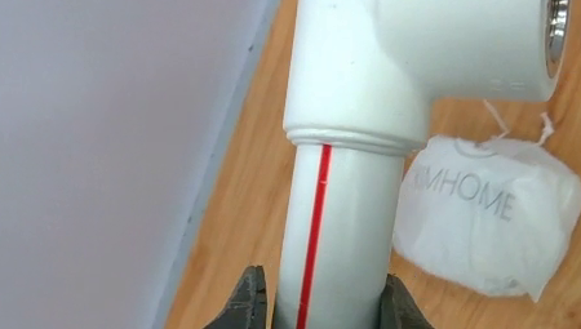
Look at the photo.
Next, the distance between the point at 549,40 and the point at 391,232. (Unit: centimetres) 5.1 cm.
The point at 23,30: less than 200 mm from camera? No.
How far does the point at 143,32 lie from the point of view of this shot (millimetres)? 594 mm.
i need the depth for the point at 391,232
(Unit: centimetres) 12.6 cm.
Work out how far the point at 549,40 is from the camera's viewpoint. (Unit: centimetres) 10.7 cm.
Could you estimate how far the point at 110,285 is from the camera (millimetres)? 665 mm.
